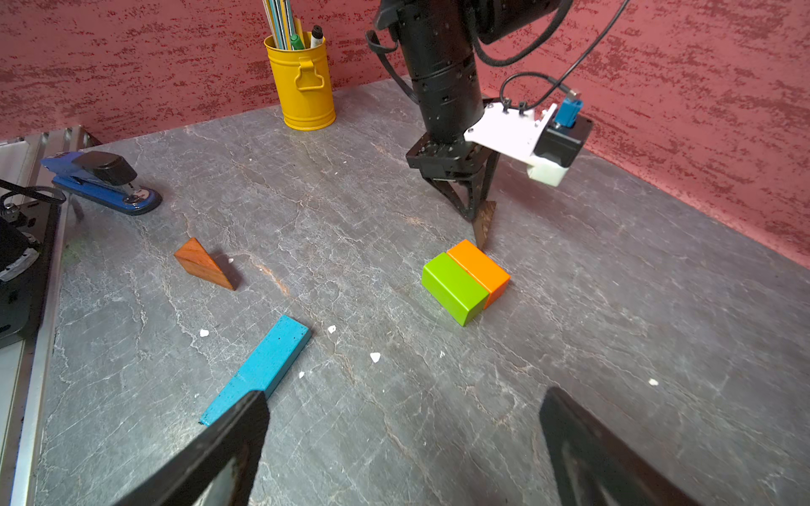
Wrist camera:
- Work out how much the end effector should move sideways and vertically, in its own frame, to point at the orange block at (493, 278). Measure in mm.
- right: 87 mm, down: 59 mm
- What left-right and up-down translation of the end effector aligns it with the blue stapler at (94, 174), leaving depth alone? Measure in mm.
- left: 355 mm, up: 12 mm
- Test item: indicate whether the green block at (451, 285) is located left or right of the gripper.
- right
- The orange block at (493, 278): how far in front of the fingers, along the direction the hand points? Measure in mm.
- 170 mm
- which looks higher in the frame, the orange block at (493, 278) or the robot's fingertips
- the orange block at (493, 278)
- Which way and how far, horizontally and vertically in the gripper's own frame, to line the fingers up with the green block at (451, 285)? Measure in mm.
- right: 46 mm, down: 61 mm
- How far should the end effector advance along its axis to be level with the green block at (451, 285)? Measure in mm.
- 162 mm
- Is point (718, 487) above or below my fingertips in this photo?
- below
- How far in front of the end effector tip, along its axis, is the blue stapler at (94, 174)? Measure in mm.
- 261 mm
